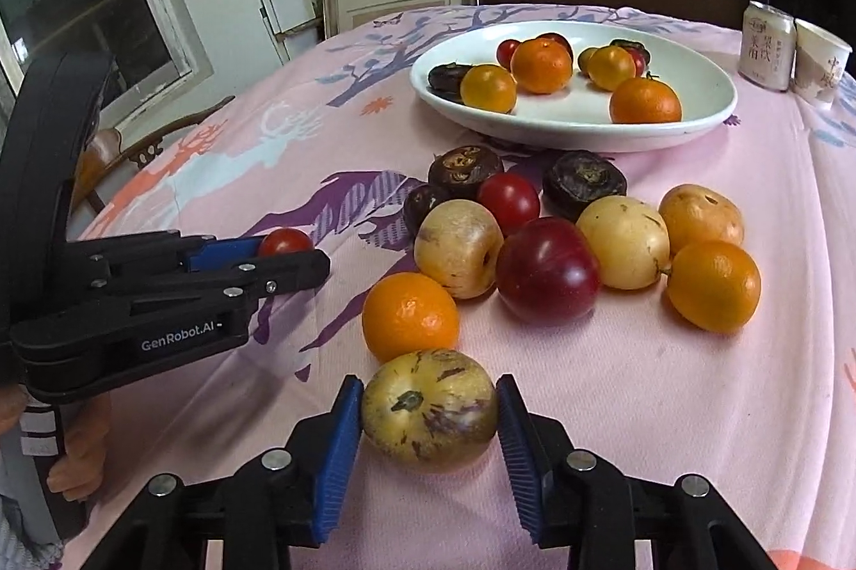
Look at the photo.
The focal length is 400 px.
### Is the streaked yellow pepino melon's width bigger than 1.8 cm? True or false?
true

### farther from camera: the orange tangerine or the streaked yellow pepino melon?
the orange tangerine

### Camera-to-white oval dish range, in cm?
21.8 cm

